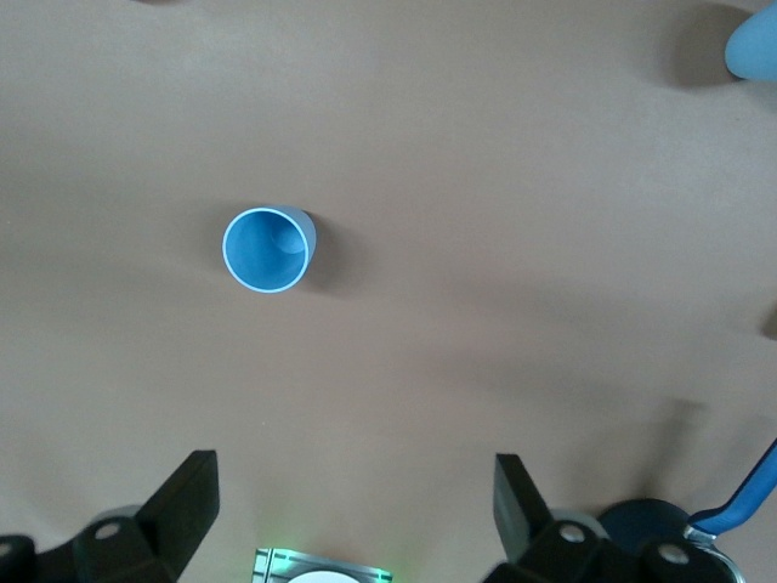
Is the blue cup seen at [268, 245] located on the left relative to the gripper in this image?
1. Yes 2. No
1

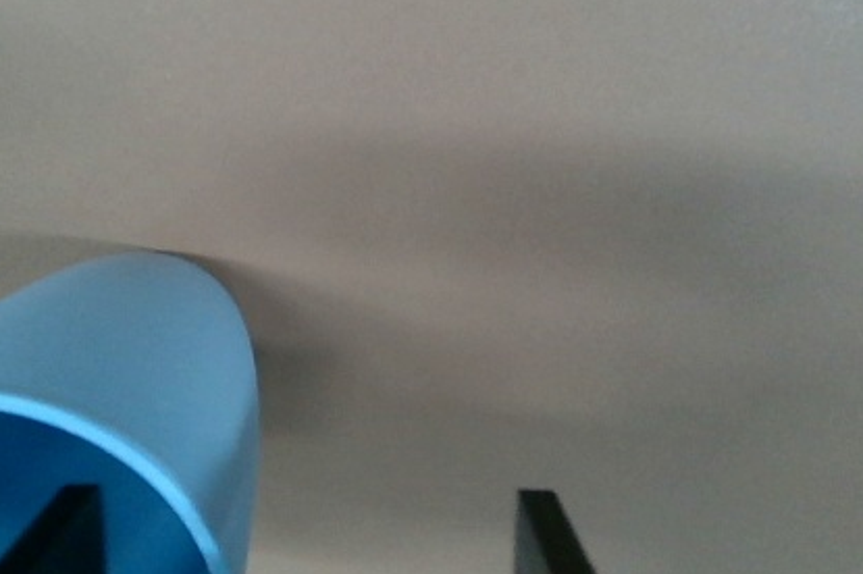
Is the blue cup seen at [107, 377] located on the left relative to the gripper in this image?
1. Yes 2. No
1

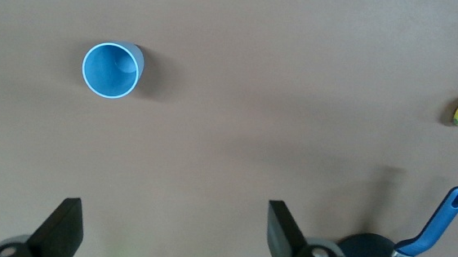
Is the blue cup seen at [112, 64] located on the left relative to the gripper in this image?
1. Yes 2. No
1

